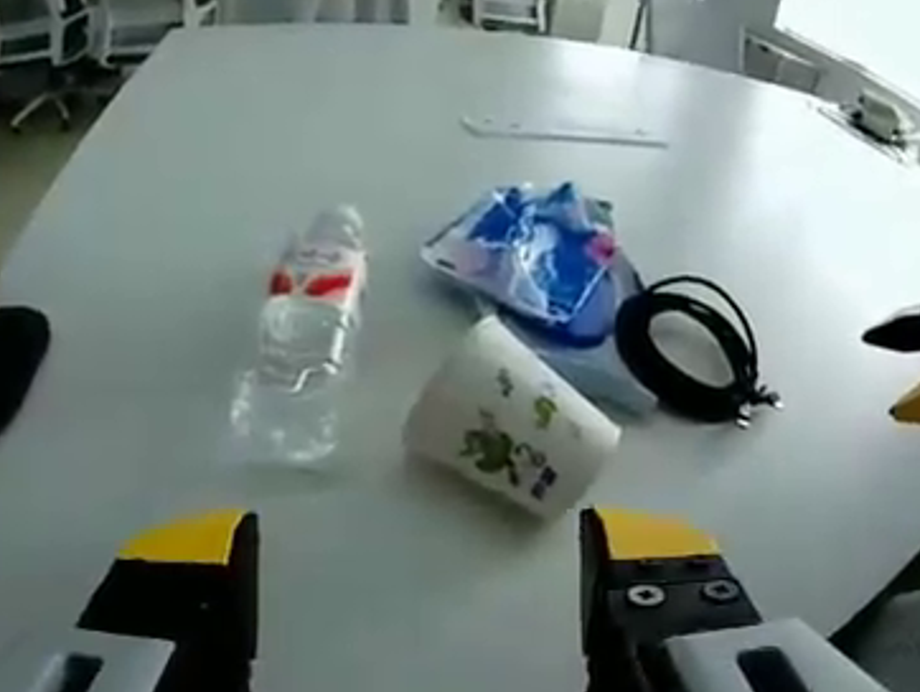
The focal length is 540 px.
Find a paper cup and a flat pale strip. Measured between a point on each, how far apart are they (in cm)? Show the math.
Paper cup: pixel (504, 415), depth: about 21.3 cm
Flat pale strip: pixel (562, 131), depth: about 63.0 cm
Difference across the image: about 27.9 cm
Depth difference = 63.0 - 21.3 = 41.7 cm
Distance = sqrt(difference across the image^2 + depth difference^2) = sqrt(27.9^2 + 41.7^2) = 50.2 cm
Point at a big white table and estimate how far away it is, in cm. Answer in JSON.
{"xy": [430, 184], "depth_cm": 47.6}
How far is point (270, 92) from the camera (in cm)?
63.9
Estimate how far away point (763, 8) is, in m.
2.282
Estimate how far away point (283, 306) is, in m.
0.255
